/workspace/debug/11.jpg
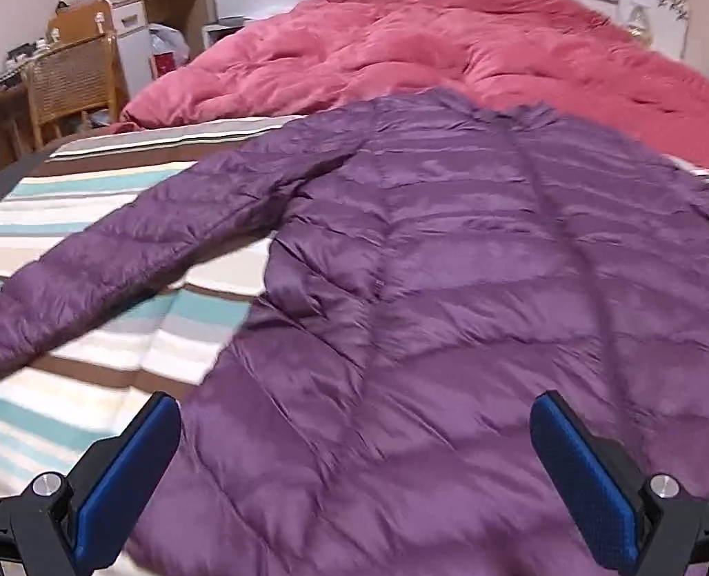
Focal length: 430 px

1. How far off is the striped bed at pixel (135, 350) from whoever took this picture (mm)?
260 millimetres.
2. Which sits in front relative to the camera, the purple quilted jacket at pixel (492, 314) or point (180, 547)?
Point (180, 547).
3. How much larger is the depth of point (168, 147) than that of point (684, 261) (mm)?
242 millimetres.
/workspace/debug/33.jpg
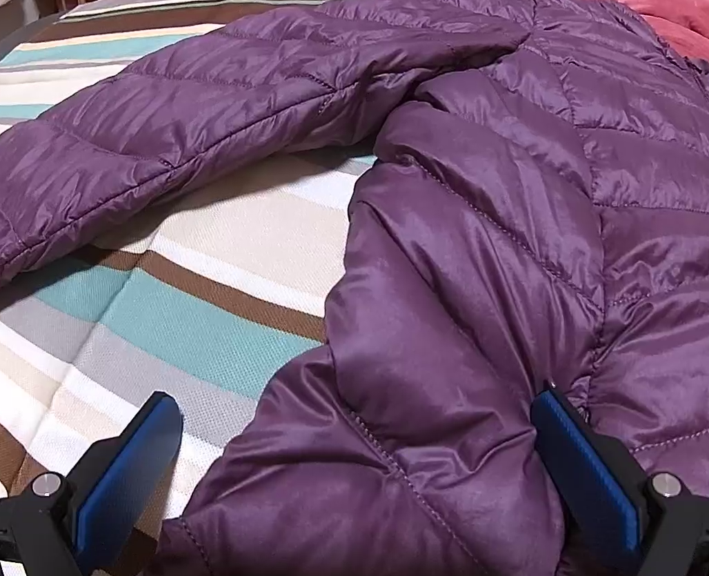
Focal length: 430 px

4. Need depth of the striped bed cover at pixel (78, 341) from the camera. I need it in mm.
118 millimetres.
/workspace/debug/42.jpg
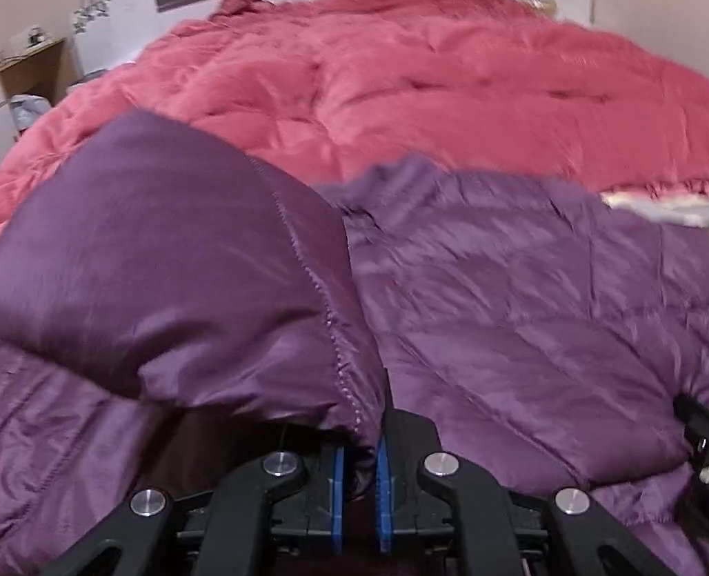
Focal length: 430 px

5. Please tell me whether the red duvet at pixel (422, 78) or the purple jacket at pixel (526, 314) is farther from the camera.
The red duvet.
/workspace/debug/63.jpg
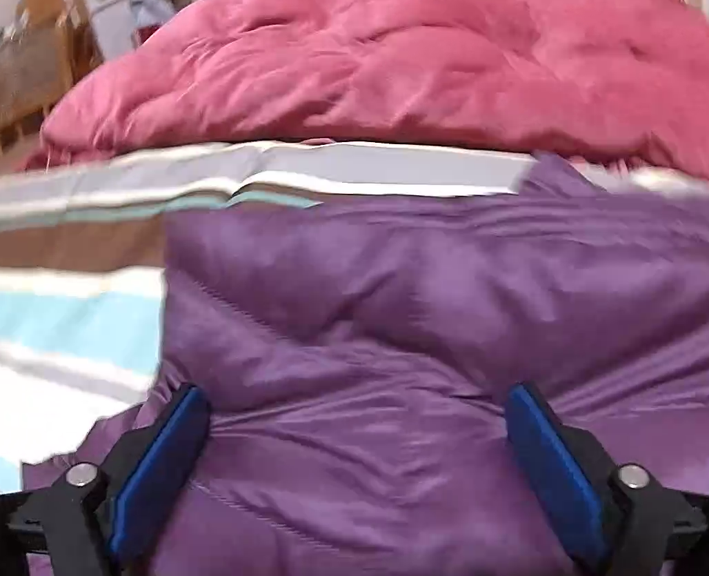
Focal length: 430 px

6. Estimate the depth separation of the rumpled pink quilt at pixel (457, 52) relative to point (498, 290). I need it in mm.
283 millimetres.
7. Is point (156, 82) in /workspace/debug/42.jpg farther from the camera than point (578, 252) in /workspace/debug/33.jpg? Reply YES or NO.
YES.
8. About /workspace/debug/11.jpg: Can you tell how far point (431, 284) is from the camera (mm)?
254 millimetres.
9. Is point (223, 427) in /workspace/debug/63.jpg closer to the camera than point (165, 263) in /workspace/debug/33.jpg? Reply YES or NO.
YES.
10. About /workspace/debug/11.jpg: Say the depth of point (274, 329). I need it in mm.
248 millimetres.
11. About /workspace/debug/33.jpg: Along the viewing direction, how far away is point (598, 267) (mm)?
105 millimetres.
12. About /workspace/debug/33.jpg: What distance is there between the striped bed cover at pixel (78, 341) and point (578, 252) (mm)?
157 millimetres.
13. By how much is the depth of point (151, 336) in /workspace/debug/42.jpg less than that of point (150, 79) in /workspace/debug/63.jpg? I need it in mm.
366 millimetres.
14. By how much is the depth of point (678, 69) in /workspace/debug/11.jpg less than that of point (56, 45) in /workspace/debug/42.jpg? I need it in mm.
774 millimetres.
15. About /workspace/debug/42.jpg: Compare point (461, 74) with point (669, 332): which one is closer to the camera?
Point (669, 332).
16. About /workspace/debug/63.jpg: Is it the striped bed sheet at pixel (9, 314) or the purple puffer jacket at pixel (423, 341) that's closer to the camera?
The purple puffer jacket.
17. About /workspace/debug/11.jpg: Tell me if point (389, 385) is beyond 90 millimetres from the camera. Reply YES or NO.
YES.
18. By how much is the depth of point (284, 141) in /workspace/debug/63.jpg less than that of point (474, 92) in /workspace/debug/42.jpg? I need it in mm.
151 millimetres.
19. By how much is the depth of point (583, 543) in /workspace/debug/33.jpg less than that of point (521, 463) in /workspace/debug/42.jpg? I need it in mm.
66 millimetres.
